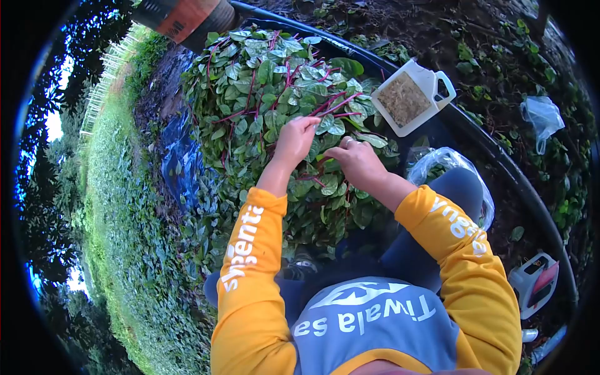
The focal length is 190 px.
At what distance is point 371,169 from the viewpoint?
343 millimetres

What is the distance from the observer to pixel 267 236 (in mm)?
328

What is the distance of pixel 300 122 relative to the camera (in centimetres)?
39.3

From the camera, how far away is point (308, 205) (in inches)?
26.35

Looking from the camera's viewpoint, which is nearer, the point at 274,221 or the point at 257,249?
the point at 257,249

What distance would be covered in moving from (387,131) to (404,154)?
10.8 cm

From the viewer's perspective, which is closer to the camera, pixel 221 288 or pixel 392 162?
pixel 221 288

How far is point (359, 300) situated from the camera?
25.5cm

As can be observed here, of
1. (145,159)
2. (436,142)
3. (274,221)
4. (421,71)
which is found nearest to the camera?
(274,221)

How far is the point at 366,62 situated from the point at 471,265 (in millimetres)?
799

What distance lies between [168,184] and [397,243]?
61.02 inches

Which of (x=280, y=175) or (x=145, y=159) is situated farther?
(x=145, y=159)

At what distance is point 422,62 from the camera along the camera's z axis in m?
0.596

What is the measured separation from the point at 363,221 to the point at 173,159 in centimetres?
138.6

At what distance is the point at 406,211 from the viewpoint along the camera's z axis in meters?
0.303

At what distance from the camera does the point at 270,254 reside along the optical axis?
0.328 meters

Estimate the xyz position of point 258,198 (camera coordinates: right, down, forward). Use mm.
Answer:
(-95, 25, 340)

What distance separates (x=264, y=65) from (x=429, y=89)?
55.5 cm

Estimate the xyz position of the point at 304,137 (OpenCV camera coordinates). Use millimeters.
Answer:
(-14, -98, 387)

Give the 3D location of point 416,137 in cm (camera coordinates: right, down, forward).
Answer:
(41.1, -18.3, 64.7)

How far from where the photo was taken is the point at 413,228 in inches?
12.13

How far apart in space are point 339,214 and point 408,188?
38.2 cm

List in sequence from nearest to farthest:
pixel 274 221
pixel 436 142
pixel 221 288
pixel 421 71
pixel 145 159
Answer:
pixel 221 288 → pixel 274 221 → pixel 421 71 → pixel 436 142 → pixel 145 159
